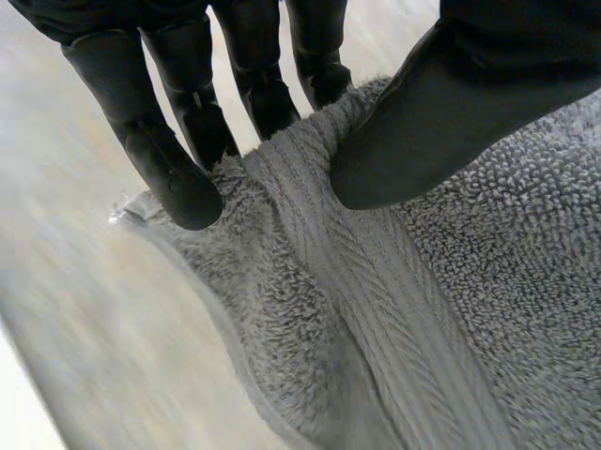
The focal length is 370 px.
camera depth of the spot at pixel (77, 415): 49.4 cm
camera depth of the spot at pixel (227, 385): 51.5 cm
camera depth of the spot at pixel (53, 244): 51.4 cm
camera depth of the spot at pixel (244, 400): 51.5 cm
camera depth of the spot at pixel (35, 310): 50.3 cm
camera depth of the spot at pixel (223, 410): 51.1 cm
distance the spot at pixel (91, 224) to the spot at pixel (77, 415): 26.1 cm
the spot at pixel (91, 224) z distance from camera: 52.1 cm
